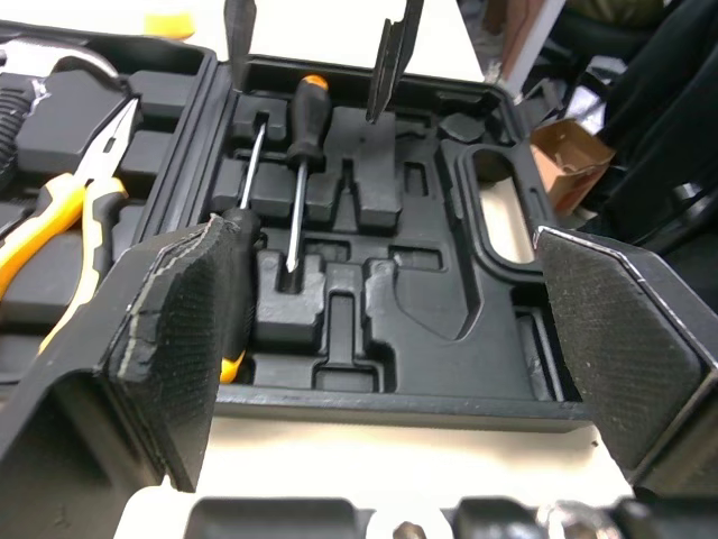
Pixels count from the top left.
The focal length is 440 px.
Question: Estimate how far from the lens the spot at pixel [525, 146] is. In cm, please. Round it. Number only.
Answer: 27

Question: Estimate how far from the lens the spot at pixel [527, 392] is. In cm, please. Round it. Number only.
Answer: 18

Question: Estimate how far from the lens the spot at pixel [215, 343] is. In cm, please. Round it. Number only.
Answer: 8

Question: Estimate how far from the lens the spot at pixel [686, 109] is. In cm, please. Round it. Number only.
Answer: 78

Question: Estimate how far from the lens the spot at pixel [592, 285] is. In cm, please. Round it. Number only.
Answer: 8

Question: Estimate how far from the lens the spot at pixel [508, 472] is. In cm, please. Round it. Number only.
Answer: 18

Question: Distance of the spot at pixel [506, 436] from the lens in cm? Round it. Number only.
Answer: 19

